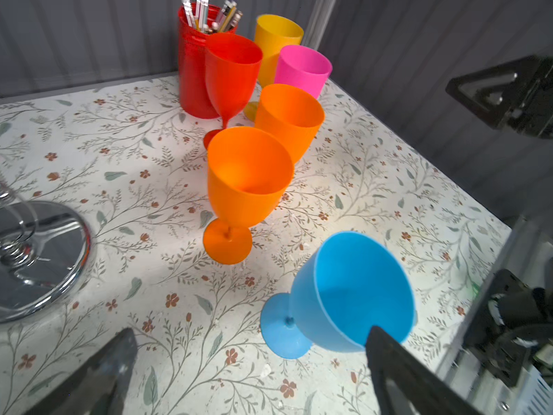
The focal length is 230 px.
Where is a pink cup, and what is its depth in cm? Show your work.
Position in the image: (295, 74)
Endpoints: (278, 60), (327, 78)
Apparent size = sqrt((327 - 278)^2 + (78 - 60)^2) = 52 px
Actual size: about 7.8 cm
Distance = focal length * actual size / apparent size = 230 * 7.8 / 52 = 34.5 cm
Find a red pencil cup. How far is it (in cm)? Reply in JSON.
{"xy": [193, 97], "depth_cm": 45.6}
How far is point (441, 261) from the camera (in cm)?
42.0
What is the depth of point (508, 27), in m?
0.458
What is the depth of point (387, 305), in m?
0.200
